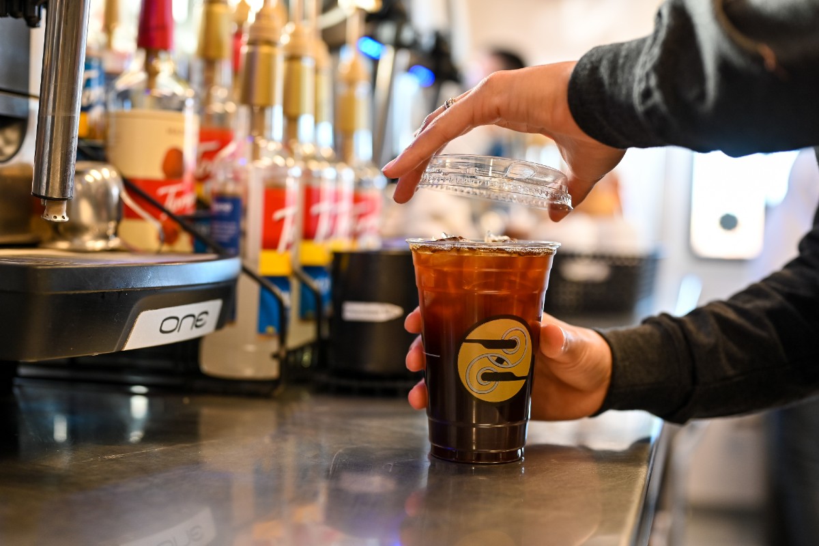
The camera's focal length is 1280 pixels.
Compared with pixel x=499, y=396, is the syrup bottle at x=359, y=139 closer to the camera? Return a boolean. false
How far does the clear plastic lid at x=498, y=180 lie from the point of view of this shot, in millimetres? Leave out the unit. 862
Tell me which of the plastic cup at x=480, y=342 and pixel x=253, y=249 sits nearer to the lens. plastic cup at x=480, y=342
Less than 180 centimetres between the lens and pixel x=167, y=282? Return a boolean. true
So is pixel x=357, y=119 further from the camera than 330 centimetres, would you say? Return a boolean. false
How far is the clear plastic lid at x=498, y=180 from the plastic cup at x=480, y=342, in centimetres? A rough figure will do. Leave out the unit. 11
